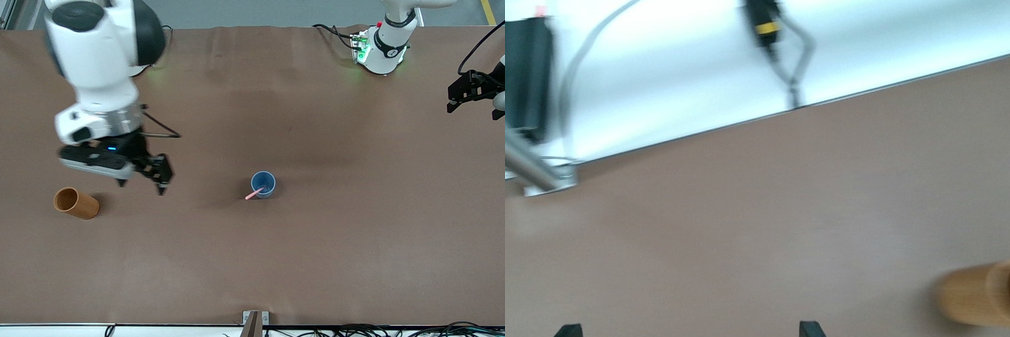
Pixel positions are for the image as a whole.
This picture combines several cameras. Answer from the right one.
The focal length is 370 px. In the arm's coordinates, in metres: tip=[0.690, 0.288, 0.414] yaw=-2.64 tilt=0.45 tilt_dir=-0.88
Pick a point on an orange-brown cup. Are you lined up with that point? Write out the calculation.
Orange-brown cup: pixel (984, 292)
Where the gripper would land: (732, 320)
Offset right in the image ≈ 0.316 m
Offset up in the image ≈ 0.027 m
Image right, in the arm's axes = (cos(yaw), sin(yaw)) = (cos(-2.64), sin(-2.64)) = (-0.877, -0.481)
Image up, in the arm's axes = (-sin(yaw), cos(yaw)) = (0.481, -0.877)
Move = offset right × image right + offset up × image up = 0.316 × (-0.877, -0.481) + 0.027 × (0.481, -0.877) = (-0.264, -0.176) m
Goal = tip + move = (0.690, 0.288) + (-0.264, -0.176) = (0.426, 0.112) m
Length of the move = √((-0.264)² + (-0.176)²) = 0.317 m
Lined up (within 0.02 m)? 0.317 ≥ 0.02, so no
